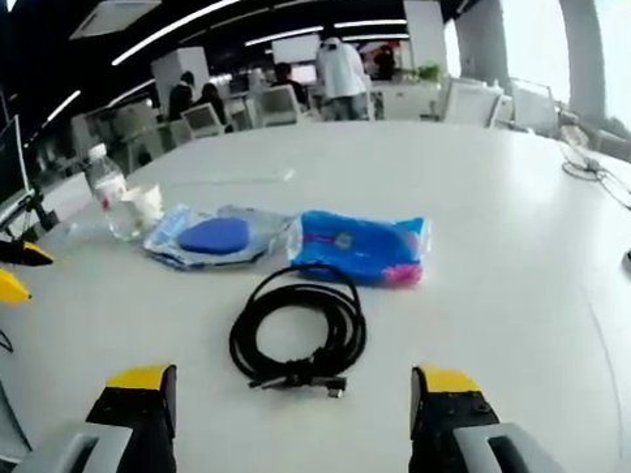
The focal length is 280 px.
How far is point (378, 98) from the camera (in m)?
2.564
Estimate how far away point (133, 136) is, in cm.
429.3
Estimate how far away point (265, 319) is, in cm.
24.2
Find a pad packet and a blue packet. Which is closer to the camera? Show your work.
Pad packet: pixel (210, 236), depth: about 36.1 cm
Blue packet: pixel (360, 246), depth: about 28.2 cm
Comparison: 28.2 < 36.1
Closer to the camera: blue packet
